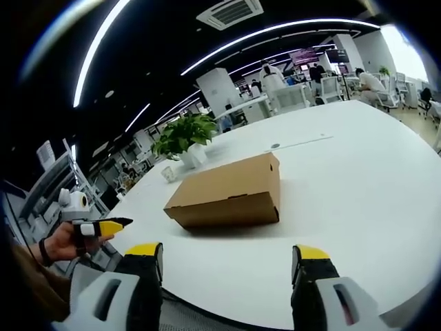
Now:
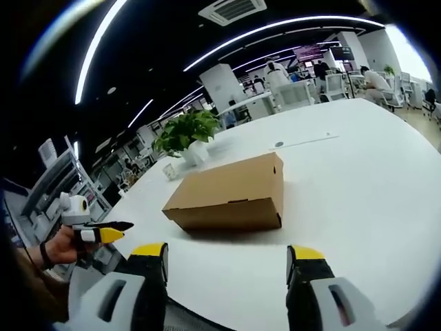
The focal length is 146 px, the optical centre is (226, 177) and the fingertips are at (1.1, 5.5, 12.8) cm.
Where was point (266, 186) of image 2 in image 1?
[263, 181]
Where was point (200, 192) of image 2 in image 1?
[201, 190]
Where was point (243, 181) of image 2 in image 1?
[241, 178]
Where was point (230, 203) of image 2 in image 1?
[230, 199]
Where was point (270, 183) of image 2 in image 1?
[267, 179]
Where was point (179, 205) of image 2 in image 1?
[180, 203]
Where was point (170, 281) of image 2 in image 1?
[167, 280]
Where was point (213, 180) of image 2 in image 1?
[212, 179]
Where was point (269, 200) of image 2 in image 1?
[266, 194]
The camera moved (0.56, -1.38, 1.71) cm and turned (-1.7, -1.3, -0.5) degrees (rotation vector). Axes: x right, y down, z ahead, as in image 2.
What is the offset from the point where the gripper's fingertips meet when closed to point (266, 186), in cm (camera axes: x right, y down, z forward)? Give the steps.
Same point in image 1: (263, 181)
Lens distortion: small
With the camera's turn undone = (263, 181) rotated by (1.7, 1.3, 0.5) degrees = (267, 177)
Disparity in y = 177 − 186 = -9 px, too small to triangulate
Estimated depth ≈ 25.1 cm
Right of the camera ≈ 7.1 cm
Down from the camera ≈ 1.6 cm
From the fingertips = (right, down, depth) − fingertips = (7.1, 1.6, 25.1) − (1.1, 5.5, 12.8) = (6.0, -3.9, 12.3) cm
Between the fingers? no
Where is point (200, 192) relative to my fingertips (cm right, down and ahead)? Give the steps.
Same point in image 1: (201, 190)
Lens distortion: small
With the camera's turn undone = (201, 190) rotated by (1.7, 1.3, 0.5) degrees = (204, 185)
Disparity in y = 185 − 192 = -7 px, too small to triangulate
Estimated depth ≈ 34.2 cm
Right of the camera = (x − centre x) × depth / focal length = (200 − 226) × 34.2 / 146 = -6.1 cm
Down from the camera = (y − centre y) × depth / focal length = (192 − 177) × 34.2 / 146 = 3.5 cm
From the fingertips = (right, down, depth) − fingertips = (-6.1, 3.5, 34.2) − (1.1, 5.5, 12.8) = (-7.2, -2.0, 21.4) cm
Between the fingers? no
